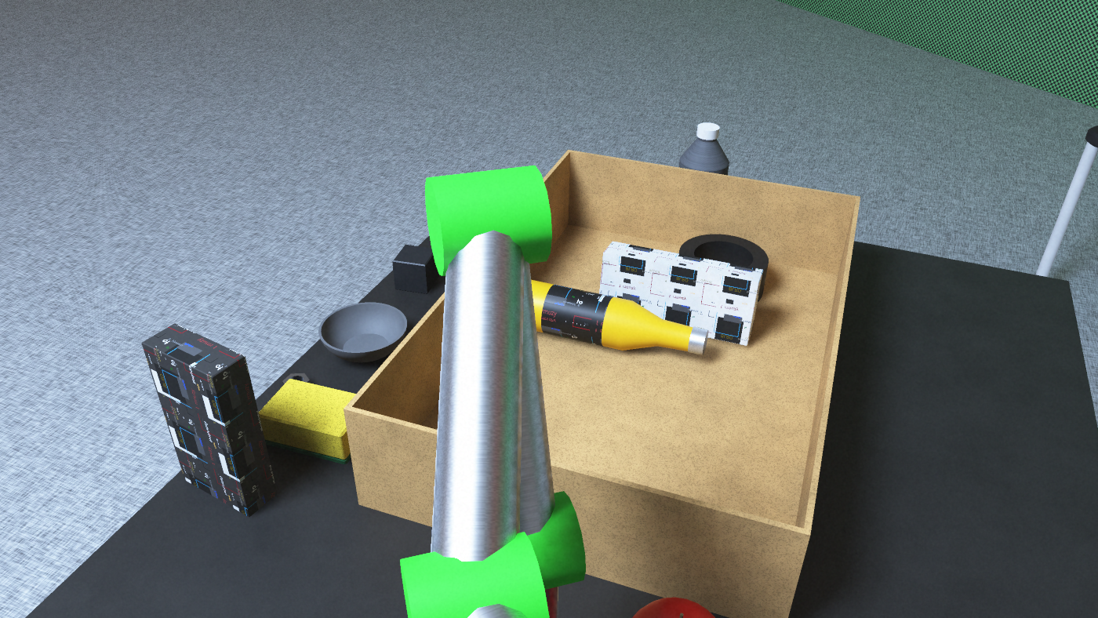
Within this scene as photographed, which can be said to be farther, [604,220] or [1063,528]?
[604,220]

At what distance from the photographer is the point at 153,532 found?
0.787m

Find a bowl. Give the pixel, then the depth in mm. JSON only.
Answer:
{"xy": [363, 331], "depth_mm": 1043}

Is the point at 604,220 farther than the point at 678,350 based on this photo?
Yes

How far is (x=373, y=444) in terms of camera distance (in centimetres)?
76.3

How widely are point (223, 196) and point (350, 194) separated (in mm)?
393

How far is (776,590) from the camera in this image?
26.90 inches

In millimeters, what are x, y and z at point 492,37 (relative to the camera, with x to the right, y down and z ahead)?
(-271, -1293, 4079)

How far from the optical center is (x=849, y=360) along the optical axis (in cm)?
101.6

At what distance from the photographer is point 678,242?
1230 millimetres

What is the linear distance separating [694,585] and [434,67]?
3318 millimetres

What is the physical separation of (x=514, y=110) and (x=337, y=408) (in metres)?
2.586

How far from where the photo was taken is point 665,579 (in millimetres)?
722

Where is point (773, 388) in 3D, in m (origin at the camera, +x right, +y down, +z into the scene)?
(0.253, 0.090, 0.966)

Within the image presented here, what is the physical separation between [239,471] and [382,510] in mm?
134

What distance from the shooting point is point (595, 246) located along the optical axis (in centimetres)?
122.6

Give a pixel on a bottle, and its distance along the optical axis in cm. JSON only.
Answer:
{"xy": [608, 321], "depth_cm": 98.8}

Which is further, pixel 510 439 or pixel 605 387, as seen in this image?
pixel 605 387

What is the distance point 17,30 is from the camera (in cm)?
407.0
